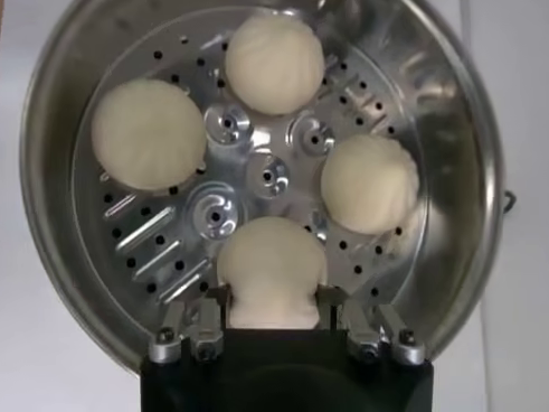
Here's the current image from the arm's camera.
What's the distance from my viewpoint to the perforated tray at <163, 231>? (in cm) 25.9 cm.
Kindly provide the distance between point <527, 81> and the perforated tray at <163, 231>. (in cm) 54.5 cm.
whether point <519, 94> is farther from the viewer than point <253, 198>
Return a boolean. True
